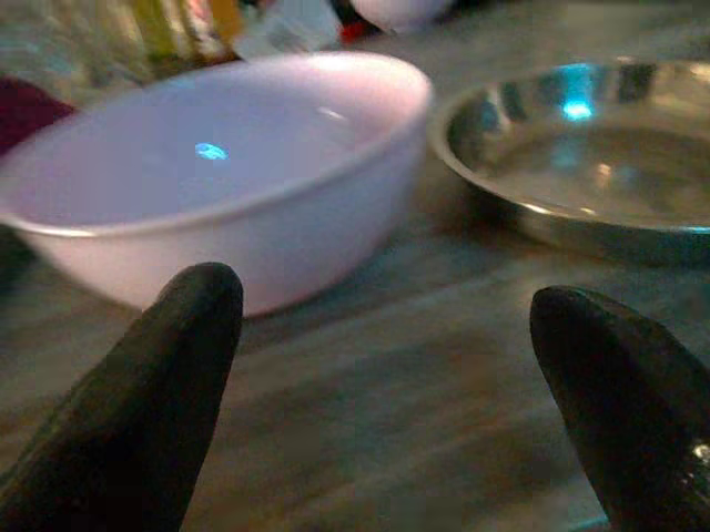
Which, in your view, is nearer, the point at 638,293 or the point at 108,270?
the point at 108,270

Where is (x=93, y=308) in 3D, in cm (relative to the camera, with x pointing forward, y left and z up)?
(18.2, 10.8, -1.8)

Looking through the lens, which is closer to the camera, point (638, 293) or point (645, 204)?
point (638, 293)

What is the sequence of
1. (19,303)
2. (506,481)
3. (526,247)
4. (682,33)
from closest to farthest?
(506,481), (526,247), (19,303), (682,33)

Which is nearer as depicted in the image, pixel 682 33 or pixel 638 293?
pixel 638 293

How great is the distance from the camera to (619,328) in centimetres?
7.4

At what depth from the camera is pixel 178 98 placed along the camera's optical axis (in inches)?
7.73

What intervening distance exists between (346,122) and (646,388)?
154 mm

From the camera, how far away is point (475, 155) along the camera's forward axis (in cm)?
20.4

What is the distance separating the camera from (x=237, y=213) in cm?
10.2

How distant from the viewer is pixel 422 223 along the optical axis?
0.19m

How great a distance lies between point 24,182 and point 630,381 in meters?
0.17

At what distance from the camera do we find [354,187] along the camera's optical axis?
11.4 centimetres

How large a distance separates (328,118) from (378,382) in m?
0.12

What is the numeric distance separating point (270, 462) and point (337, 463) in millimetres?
18

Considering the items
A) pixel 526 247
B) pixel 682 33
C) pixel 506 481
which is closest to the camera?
pixel 506 481

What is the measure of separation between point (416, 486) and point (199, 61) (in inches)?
20.48

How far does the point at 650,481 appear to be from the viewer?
0.06 m

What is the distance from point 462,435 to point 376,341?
4.0 cm

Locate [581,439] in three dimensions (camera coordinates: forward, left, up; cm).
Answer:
(7.9, -3.9, -3.1)

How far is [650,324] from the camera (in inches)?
2.92

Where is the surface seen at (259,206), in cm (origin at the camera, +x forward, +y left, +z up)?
(10.3, 2.3, 1.3)

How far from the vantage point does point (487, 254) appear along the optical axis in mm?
166
